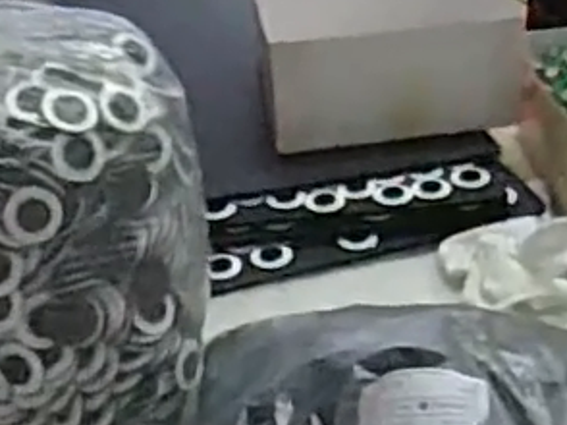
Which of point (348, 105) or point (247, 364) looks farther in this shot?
point (348, 105)

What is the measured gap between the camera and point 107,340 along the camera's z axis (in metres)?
0.565

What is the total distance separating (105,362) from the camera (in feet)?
1.859

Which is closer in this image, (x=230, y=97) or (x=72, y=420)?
(x=72, y=420)

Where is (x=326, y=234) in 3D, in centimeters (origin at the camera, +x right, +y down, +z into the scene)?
(3.1, 1.6, 79.1)

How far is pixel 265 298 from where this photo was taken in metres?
0.765

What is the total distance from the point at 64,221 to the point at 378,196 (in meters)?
0.314

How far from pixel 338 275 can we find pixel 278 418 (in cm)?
26.1

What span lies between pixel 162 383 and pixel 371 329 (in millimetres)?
122

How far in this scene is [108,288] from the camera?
561 mm

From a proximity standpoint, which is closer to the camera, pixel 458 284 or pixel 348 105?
pixel 458 284

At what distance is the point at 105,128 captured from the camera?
544 millimetres

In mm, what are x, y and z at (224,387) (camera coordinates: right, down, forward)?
(-31, 92, 590)

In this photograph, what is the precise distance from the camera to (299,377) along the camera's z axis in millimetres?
536

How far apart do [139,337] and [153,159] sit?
9.3 cm

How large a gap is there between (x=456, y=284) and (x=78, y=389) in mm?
287

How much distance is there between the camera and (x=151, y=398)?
58.9 cm

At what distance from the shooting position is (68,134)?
53.2 cm

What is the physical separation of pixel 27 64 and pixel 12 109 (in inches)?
1.39

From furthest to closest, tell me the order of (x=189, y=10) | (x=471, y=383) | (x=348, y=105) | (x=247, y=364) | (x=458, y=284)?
1. (x=189, y=10)
2. (x=348, y=105)
3. (x=458, y=284)
4. (x=247, y=364)
5. (x=471, y=383)

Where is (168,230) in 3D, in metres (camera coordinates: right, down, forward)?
(-0.060, 0.009, 0.579)

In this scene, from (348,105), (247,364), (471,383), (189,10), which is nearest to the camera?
(471,383)

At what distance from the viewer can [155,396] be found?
59.0 cm
